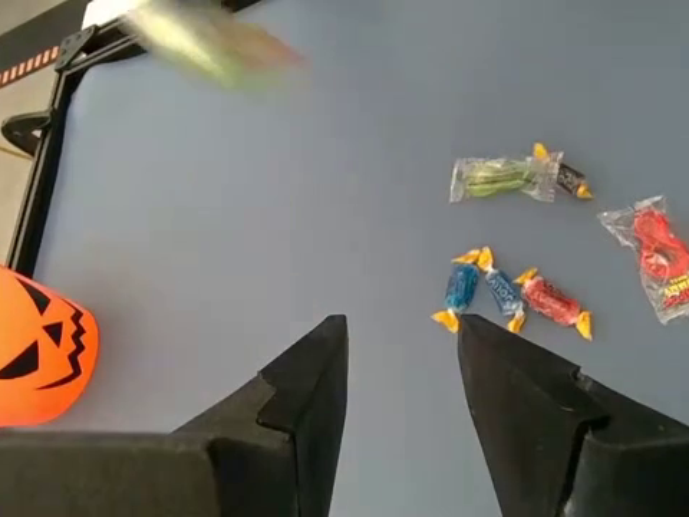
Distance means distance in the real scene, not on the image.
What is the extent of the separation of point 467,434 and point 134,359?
0.289 meters

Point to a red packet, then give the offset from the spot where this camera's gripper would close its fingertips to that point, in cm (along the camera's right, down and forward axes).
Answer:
(665, 257), offset (17.6, -2.1, 15.7)

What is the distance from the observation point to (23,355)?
360 mm

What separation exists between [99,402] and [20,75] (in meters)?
3.233

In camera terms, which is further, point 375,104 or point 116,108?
point 116,108

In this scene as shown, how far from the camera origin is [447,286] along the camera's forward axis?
321 mm

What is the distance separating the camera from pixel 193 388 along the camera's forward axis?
371 mm

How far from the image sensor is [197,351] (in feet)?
1.264

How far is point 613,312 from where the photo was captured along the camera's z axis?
272 millimetres

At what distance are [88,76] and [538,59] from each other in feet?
1.905

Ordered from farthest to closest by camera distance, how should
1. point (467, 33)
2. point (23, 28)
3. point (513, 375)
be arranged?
point (23, 28) > point (467, 33) > point (513, 375)

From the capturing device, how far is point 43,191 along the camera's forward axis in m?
0.562

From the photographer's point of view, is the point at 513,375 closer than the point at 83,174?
Yes

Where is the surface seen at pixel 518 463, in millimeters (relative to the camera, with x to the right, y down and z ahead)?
(29, 34, 75)

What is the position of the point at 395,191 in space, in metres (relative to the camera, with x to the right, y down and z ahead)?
(0.041, -0.053, 0.371)

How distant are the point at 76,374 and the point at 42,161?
12.16 inches

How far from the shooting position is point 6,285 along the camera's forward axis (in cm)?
36.3

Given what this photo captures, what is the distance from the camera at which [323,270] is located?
0.367 m
